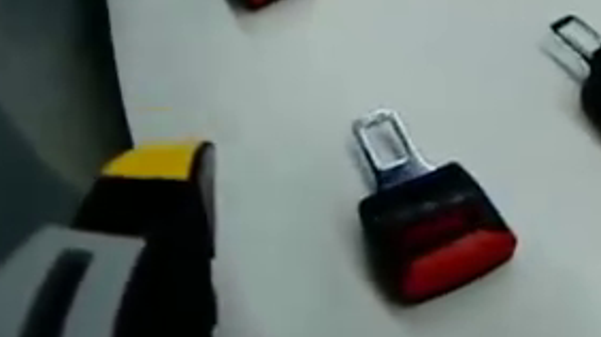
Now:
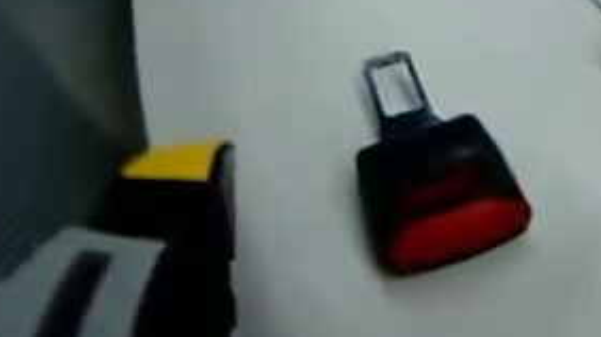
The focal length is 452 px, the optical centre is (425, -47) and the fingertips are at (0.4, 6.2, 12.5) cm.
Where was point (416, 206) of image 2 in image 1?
[417, 244]
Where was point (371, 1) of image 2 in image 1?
[348, 66]
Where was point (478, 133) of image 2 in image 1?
[463, 178]
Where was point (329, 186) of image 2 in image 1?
[334, 234]
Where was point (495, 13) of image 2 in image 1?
[464, 73]
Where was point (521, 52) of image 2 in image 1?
[490, 106]
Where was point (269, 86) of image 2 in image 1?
[265, 148]
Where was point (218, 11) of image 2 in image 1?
[205, 79]
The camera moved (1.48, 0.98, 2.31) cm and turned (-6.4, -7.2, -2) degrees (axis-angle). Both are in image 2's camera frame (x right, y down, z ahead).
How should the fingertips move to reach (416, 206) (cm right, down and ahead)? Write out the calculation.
In image 1: (417, 244)
Lens distortion: large, but it has little effect on this depth
With the camera's turn undone = (417, 244) rotated by (6.4, 7.2, 2) degrees = (464, 179)
Shift in x = 464 - 416 = 48 px
Pixels from centre = 464 - 425 = 39 px
Depth = (focal length * move right - pixels from centre * move ahead) / shift = (452 * 1.48 - 39 * 2.31) / 48 = (668.96 - 90.09) / 48 = 578.87 / 48 = 12.1 cm
Right of the camera ~ -0.2 cm
Down from the camera ~ 7.6 cm
From the fingertips = (right, down, depth) - fingertips = (-0.2, 7.6, 12.1) - (0.4, 6.2, 12.5) = (-0.6, 1.4, -0.4) cm
Between the fingers? maybe
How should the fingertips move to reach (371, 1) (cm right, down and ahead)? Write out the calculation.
In image 1: (348, 66)
Lens distortion: small
With the camera's turn undone = (348, 66) rotated by (6.4, 7.2, 2) degrees = (404, 11)
Shift in x = 404 - 371 = 33 px
Pixels from centre = 404 - 425 = -21 px
Depth = (focal length * move right - pixels from centre * move ahead) / shift = (452 * 1.48 - (-21) * 2.31) / 33 = (668.96 - (-48.51)) / 33 = 717.47 / 33 = 21.7 cm
Right of the camera = (x - centre x) * depth / focal length = (371 - 425) * 21.7 / 452 = -2.6 cm
Down from the camera = (y - centre y) * depth / focal length = (1 - (-47)) * 21.7 / 452 = 2.3 cm
From the fingertips = (right, down, depth) - fingertips = (-2.6, 2.3, 21.7) - (0.4, 6.2, 12.5) = (-3.0, -3.9, 9.2) cm
Between the fingers? no
